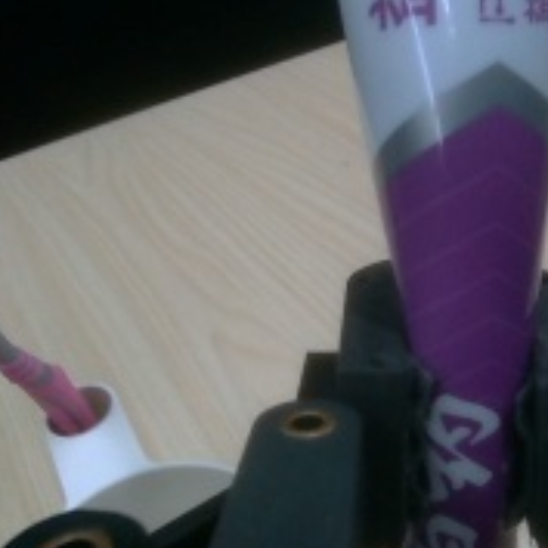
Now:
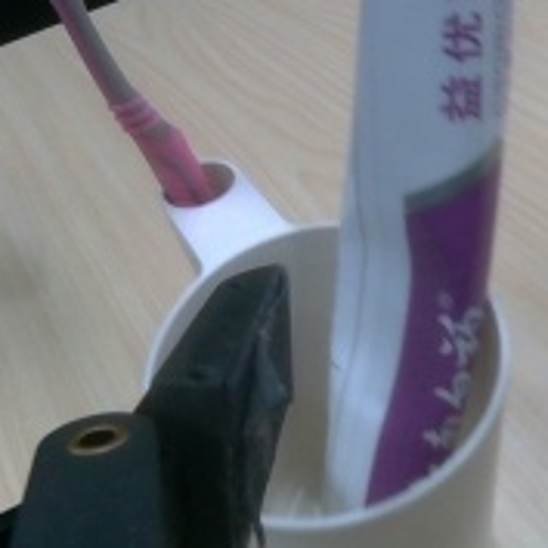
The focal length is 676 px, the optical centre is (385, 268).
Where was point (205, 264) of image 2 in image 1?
[69, 496]
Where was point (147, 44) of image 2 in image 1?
[86, 186]
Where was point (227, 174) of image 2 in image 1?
[105, 399]
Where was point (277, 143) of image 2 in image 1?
[194, 301]
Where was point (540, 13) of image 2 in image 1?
hidden
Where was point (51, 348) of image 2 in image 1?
out of view
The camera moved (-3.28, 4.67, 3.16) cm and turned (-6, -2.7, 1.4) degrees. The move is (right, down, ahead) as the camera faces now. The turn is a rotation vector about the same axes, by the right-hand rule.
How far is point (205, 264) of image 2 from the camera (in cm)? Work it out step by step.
In image 1: (69, 496)
Lens distortion: small
Without the rotation = (69, 496) rotated by (6, 2.7, -1.4) degrees = (120, 423)
Parallax in y = 423 - 264 = 159 px
Pixels from centre = 423 - 268 = 155 px
Depth = (focal length · move down - pixels from centre · move ahead) / parallax = (676 · 4.67 - 155 · 3.16) / 159 = (3156.92 - 489.8) / 159 = 2667.12 / 159 = 16.8 cm
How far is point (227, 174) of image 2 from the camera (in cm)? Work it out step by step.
In image 1: (105, 399)
Lens distortion: small
Without the rotation = (105, 399) rotated by (6, 2.7, -1.4) degrees = (148, 331)
Parallax in y = 331 - 174 = 157 px
Pixels from centre = 331 - 268 = 63 px
Depth = (focal length · move down - pixels from centre · move ahead) / parallax = (676 · 4.67 - 63 · 3.16) / 157 = (3156.92 - 199.08) / 157 = 2957.84 / 157 = 18.8 cm
